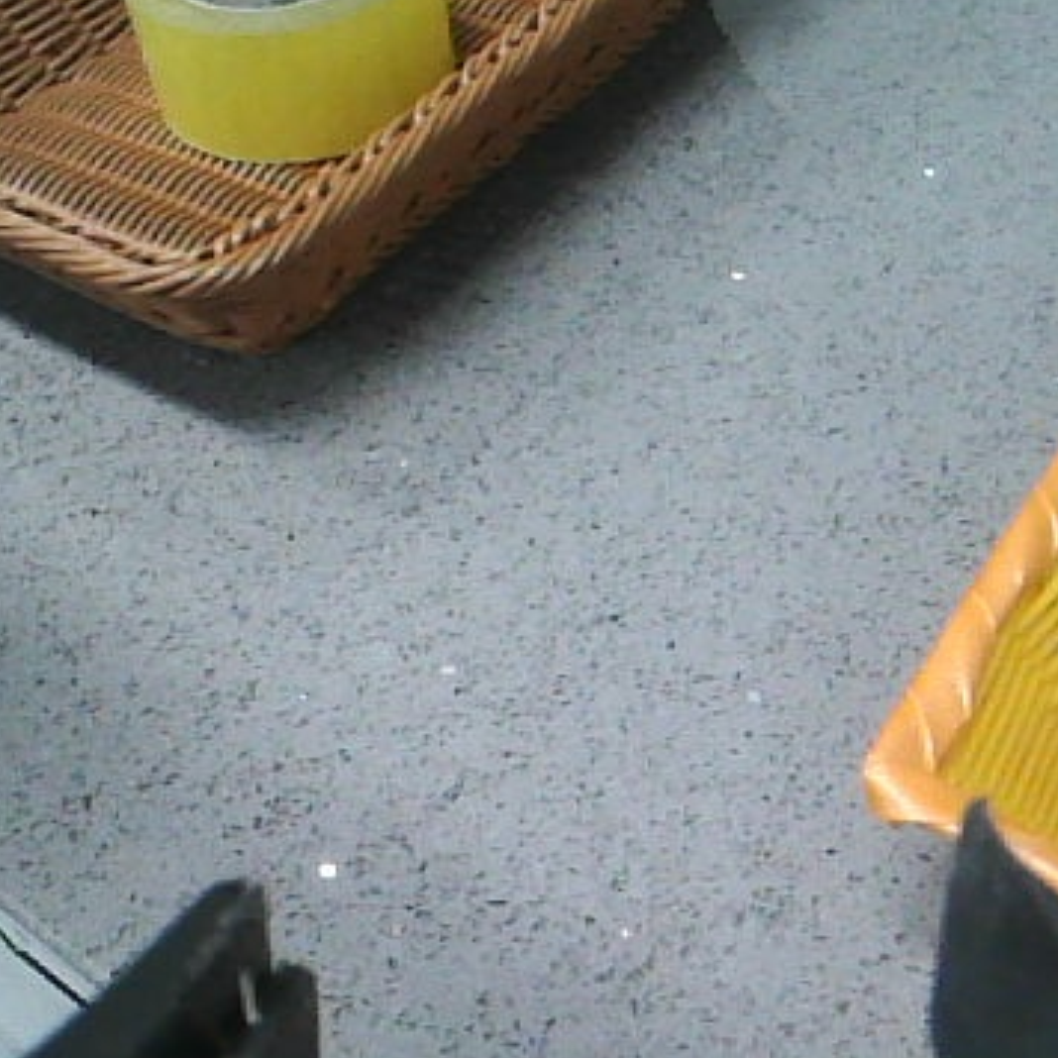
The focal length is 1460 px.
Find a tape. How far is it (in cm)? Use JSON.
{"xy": [286, 13], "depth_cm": 48.3}
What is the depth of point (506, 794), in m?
0.359
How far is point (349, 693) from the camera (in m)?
0.382
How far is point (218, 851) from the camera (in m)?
0.354
